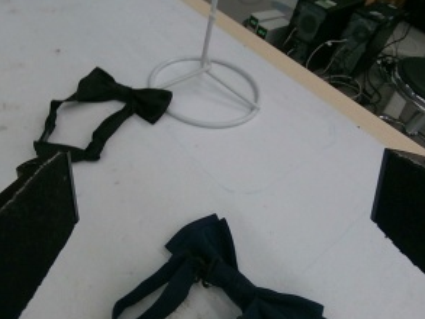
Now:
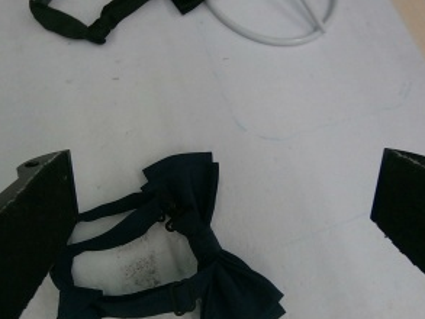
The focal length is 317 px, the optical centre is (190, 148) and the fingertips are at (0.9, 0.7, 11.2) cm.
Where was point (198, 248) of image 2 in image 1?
[237, 293]
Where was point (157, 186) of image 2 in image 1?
[182, 253]
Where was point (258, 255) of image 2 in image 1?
[287, 287]
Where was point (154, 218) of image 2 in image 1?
[190, 280]
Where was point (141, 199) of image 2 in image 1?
[173, 266]
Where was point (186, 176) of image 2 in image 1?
[203, 237]
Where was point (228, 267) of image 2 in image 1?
[269, 299]
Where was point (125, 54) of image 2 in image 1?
[118, 163]
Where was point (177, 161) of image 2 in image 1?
[191, 228]
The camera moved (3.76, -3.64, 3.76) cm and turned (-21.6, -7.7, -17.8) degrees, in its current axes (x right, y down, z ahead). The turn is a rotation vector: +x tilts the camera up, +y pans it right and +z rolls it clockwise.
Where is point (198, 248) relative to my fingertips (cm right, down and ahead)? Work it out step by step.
Same point in image 1: (237, 293)
Lens distortion: small
Corrected for the turn = (237, 293) rotated by (21.6, 7.7, 17.8) degrees = (249, 180)
Shift in y = 180 - 248 = -68 px
Pixels from centre = 180 - 148 = 32 px
Depth = (focal length × move down - pixels from centre × move ahead) / shift = (317 × (-3.64) - 32 × 3.76) / (-68) = (-1153.88 - 120.32) / (-68) = -1274.2 / (-68) = 18.7 cm
Right of the camera = (x - centre x) × depth / focal length = (198 - 190) × 18.7 / 317 = 0.5 cm
Down from the camera = (y - centre y) × depth / focal length = (248 - 148) × 18.7 / 317 = 5.9 cm
From the fingertips = (right, down, depth) - fingertips = (0.5, 5.9, 18.7) - (0.9, 0.7, 11.2) = (-0.4, 5.2, 7.5) cm
If I closed now, would that point be between the fingertips? no
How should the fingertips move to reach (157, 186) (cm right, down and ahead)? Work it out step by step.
Same point in image 1: (182, 253)
Lens distortion: small
Corrected for the turn = (182, 253) rotated by (21.6, 7.7, 17.8) degrees = (212, 131)
Shift in x = 212 - 157 = 55 px
Pixels from centre = 212 - 190 = 22 px
Depth = (focal length × move right - pixels from centre × move ahead) / shift = (317 × 3.76 - 22 × 3.76) / 55 = (1191.92 - 82.72) / 55 = 1109.2 / 55 = 20.2 cm
Right of the camera = (x - centre x) × depth / focal length = (157 - 190) × 20.2 / 317 = -2.1 cm
Down from the camera = (y - centre y) × depth / focal length = (186 - 148) × 20.2 / 317 = 2.4 cm
From the fingertips = (right, down, depth) - fingertips = (-2.1, 2.4, 20.2) - (0.9, 0.7, 11.2) = (-3.0, 1.7, 9.0) cm
If I closed now, would that point be between the fingertips? no
